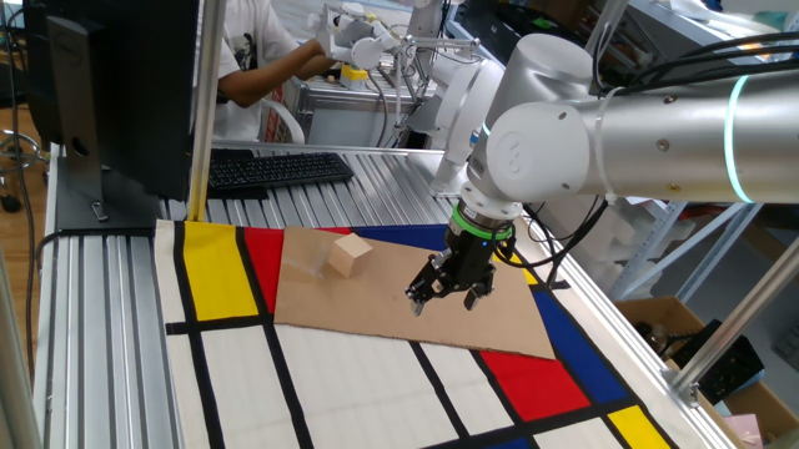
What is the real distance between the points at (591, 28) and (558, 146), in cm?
20.1
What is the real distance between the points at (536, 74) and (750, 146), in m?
0.29
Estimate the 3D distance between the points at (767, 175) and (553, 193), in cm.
18.1
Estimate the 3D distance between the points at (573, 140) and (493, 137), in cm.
9.1
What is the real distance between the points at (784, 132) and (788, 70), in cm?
4.9
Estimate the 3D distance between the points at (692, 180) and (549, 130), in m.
0.13
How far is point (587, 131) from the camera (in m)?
0.49
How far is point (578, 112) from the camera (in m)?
0.50
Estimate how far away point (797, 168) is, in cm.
37.5
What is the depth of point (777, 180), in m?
0.39
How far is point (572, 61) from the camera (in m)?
0.62
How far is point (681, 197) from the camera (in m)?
0.46
